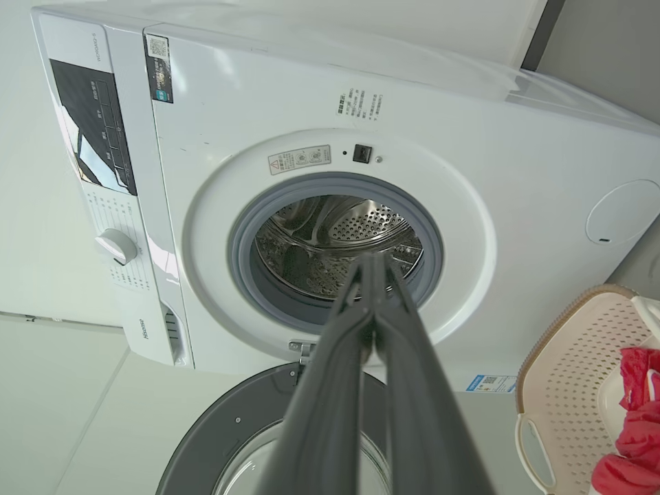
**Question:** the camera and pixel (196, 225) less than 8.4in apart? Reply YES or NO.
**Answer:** NO

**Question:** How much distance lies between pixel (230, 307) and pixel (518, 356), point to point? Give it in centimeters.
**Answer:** 57.5cm

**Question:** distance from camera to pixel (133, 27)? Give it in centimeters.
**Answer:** 36.1cm

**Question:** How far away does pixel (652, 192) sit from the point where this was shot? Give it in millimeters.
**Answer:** 425mm

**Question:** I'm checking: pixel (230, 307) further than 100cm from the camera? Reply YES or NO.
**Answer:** NO

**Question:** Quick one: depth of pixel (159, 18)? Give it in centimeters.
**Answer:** 41.7cm

